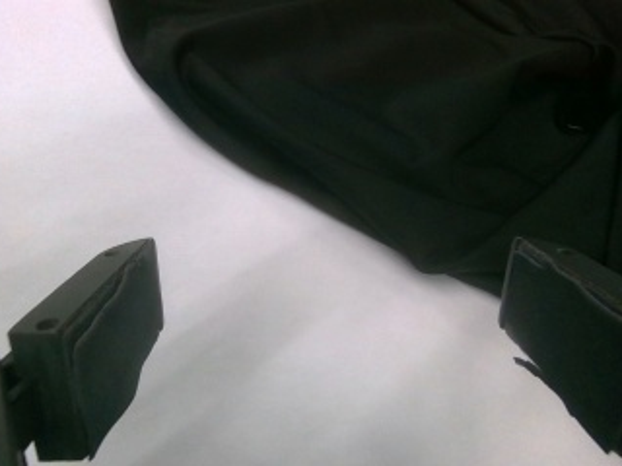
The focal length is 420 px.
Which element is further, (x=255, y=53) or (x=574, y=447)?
(x=255, y=53)

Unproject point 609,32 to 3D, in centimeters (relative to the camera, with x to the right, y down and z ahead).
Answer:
(19.8, -13.4, 28.8)

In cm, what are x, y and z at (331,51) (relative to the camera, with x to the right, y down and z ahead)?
(1.0, -8.7, 20.2)

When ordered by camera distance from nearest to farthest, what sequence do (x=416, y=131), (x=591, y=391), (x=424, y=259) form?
(x=591, y=391) < (x=424, y=259) < (x=416, y=131)

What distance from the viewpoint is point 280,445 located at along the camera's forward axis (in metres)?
0.126

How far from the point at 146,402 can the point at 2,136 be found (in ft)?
0.365

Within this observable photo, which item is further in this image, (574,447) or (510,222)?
(510,222)

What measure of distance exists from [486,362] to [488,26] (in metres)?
0.196

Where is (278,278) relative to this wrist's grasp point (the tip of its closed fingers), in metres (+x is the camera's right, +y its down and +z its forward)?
(-0.015, 0.009, 0.036)

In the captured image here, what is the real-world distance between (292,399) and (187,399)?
0.032m

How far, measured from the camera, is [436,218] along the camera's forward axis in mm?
178

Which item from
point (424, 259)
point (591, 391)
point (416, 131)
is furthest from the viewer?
point (416, 131)

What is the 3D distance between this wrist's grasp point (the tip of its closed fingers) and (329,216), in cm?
5.5

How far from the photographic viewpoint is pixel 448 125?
197mm

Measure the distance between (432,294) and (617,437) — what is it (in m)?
0.097

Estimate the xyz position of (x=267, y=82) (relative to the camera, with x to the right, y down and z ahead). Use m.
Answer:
(-0.019, -0.066, 0.184)

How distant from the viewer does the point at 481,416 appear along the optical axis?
0.145 meters

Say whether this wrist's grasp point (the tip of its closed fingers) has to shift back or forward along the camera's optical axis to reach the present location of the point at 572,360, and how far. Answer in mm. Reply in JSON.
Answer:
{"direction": "back", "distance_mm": 40}

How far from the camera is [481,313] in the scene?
0.537 feet

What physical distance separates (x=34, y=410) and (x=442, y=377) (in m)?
0.125

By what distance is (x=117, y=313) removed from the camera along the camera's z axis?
7.5 cm

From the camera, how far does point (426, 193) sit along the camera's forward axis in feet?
0.600

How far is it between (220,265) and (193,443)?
5.7 centimetres

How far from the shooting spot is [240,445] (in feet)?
0.405

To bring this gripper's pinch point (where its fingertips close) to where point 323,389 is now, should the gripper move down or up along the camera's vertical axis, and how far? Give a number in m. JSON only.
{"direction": "down", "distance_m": 0.043}

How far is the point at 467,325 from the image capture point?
0.525 ft

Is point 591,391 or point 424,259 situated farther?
point 424,259
